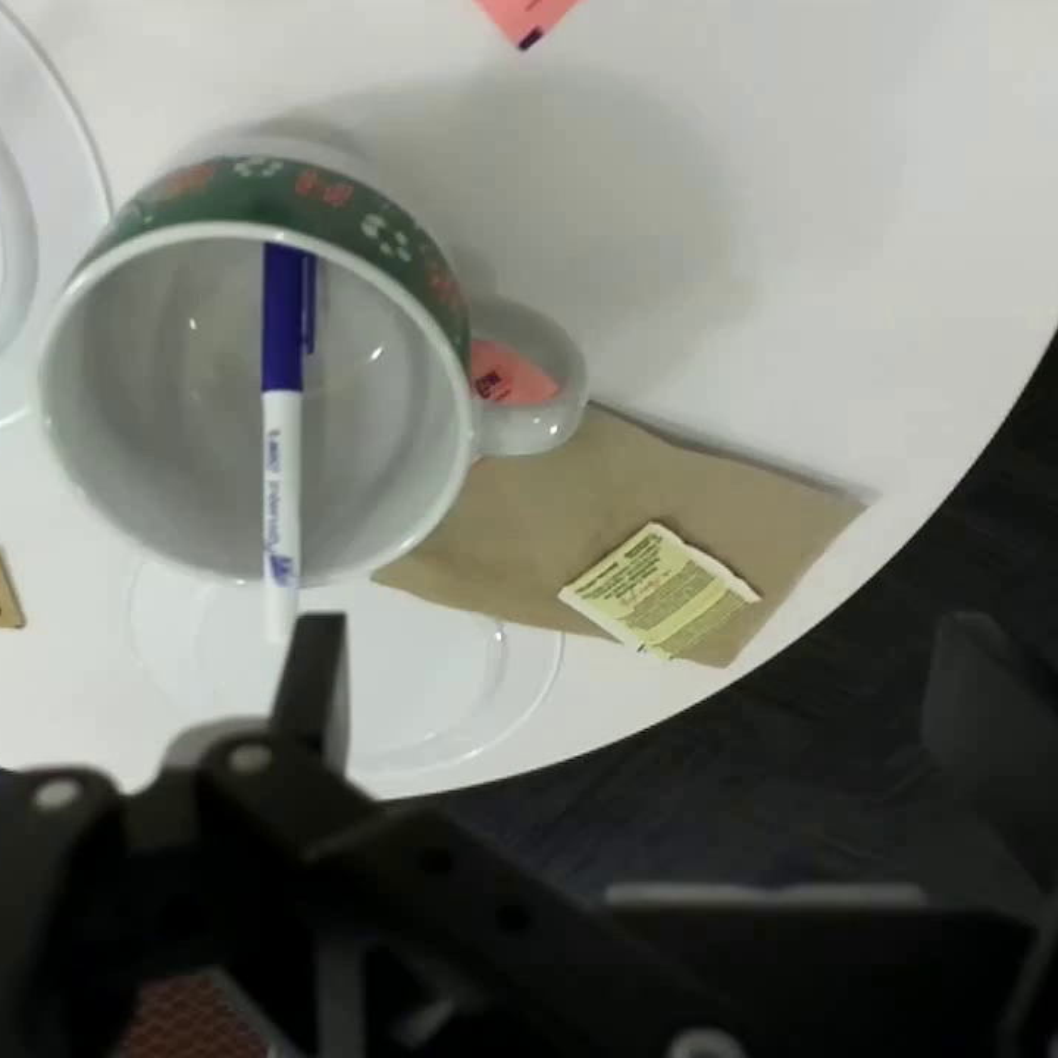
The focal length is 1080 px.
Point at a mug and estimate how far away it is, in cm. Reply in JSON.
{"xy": [147, 398], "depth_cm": 34.5}
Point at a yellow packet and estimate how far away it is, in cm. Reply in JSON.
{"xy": [656, 592], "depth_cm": 44.3}
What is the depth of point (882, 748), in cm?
166.0
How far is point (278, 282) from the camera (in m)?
0.318
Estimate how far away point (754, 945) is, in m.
0.090
